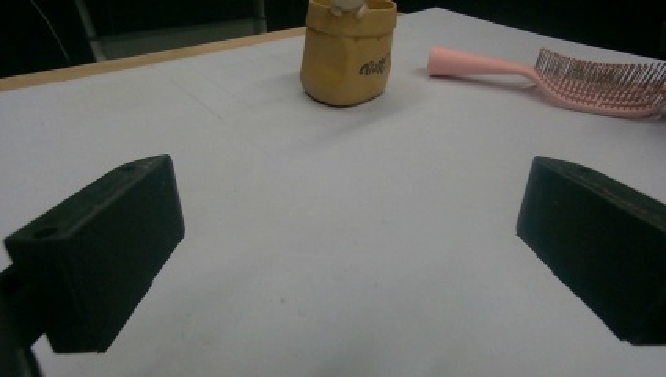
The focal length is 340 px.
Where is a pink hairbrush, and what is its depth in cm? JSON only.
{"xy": [600, 88], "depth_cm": 32.9}
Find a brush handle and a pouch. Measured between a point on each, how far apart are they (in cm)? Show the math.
Brush handle: at (450, 62), depth ≈ 35.2 cm
Pouch: at (346, 66), depth ≈ 27.9 cm
Gap in the image plane ≈ 11.5 cm
Depth gap = 35.2 − 27.9 = 7.3 cm
Total distance = √(gap in the image plane² + depth gap²) = √(11.5² + 7.3²) = 13.6 cm
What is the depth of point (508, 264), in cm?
17.3
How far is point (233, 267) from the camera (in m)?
0.164
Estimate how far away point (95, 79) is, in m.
0.325
